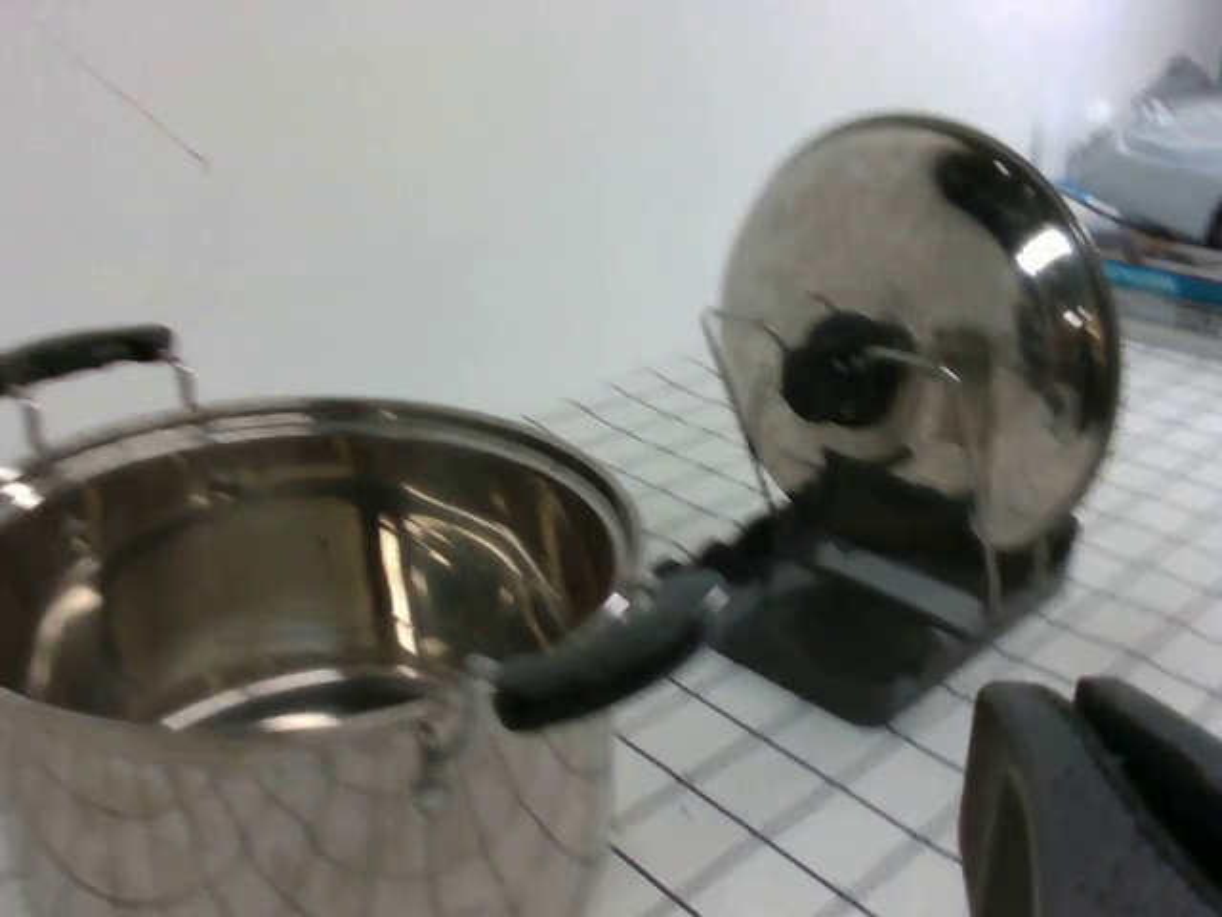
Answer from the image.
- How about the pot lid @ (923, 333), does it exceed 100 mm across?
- Yes.
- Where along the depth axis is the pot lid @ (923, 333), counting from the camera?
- 0.519 m.
